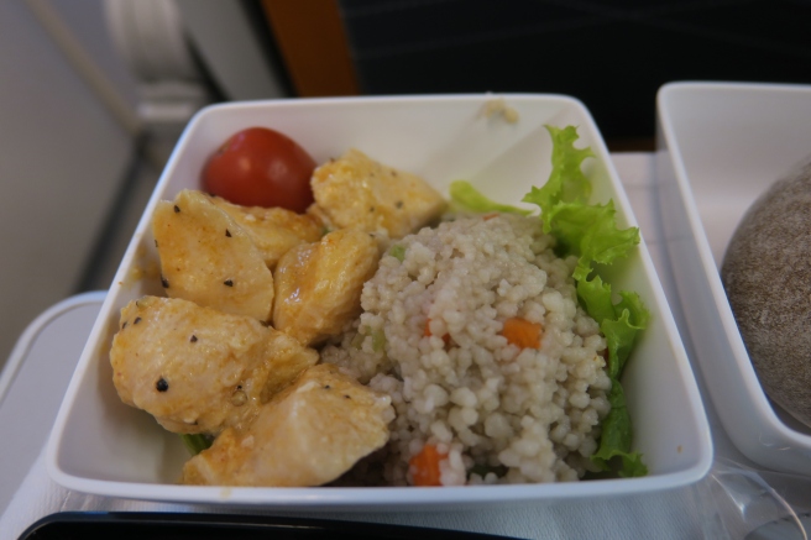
Tell me the width of the red cherry tomato in the real world. (Unit: metres)
0.027
What's the overall length of the glazed chicken piece at column 298, row 436 (metres)?
0.041
Based on this photo, what's the distance between the green lettuce leaf at column 476, row 200 and the curly green salad leaf at column 591, row 292 (metres)?
0.053
